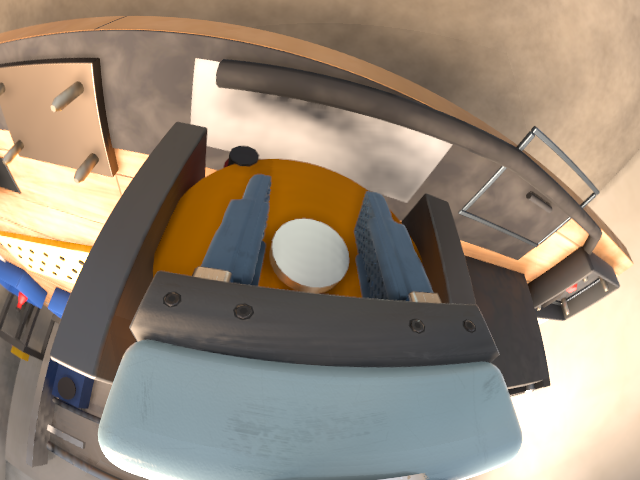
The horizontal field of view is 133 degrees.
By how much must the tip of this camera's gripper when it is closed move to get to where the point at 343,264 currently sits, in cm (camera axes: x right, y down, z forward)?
(1.6, 3.3, 0.0)

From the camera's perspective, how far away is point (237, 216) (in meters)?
0.105

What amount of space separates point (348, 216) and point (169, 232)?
114 millimetres

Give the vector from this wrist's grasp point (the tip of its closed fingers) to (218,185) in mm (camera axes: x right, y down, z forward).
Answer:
(-62, -15, 13)

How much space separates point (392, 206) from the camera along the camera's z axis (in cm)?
32.4

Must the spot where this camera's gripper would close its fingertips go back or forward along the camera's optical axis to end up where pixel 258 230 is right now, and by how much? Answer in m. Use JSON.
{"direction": "back", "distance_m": 0.050}

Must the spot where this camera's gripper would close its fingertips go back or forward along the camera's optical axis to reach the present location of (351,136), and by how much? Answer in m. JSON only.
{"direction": "forward", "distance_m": 0.099}

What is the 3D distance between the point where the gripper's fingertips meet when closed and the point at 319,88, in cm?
11.0

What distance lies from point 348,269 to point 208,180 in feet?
0.342

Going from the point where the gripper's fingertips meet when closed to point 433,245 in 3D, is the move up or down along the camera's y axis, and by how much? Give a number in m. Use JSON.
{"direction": "down", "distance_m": 0.023}

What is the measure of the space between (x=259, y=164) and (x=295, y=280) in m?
0.095

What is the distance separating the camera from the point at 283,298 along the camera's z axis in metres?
0.066

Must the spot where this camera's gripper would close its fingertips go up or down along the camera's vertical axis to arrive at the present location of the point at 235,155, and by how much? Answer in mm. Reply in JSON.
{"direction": "up", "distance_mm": 40}

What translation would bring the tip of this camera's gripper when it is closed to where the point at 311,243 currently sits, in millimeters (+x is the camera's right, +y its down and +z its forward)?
(-2, 21, 1)

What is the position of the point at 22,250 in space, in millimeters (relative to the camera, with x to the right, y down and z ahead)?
(-903, 32, 485)

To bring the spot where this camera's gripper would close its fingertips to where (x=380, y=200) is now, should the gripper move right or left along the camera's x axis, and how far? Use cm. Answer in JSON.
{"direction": "right", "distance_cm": 3.4}

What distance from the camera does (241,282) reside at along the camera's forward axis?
3.25 inches

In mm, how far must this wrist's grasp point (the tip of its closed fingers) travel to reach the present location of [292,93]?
112

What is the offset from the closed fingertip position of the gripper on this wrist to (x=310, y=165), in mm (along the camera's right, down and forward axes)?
(-5, -37, 52)

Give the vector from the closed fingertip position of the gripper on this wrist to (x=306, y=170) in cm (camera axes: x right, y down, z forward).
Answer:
(-0.7, -3.2, 4.7)
